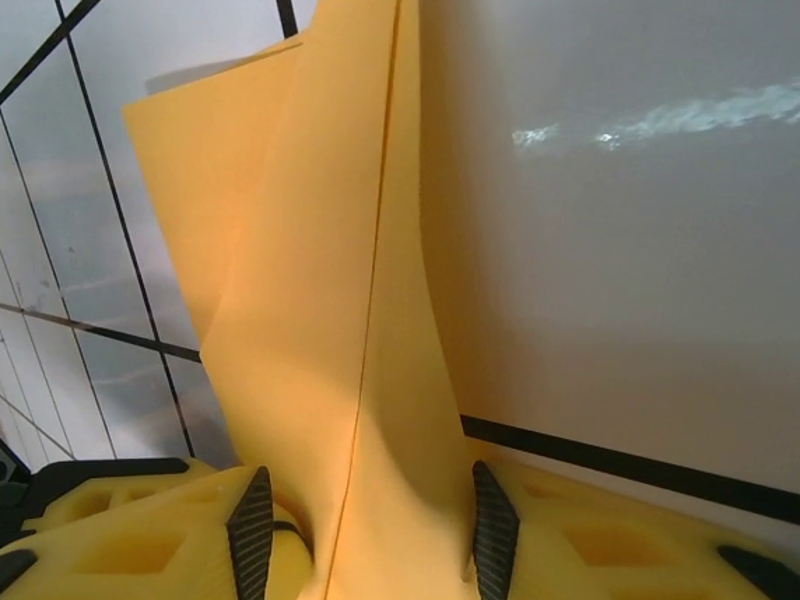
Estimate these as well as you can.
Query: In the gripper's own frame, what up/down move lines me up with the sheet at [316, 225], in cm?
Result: Up by 3.8 cm
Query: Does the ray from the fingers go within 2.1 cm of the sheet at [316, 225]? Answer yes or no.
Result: No
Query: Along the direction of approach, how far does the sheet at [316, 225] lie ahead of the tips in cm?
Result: 2.5 cm
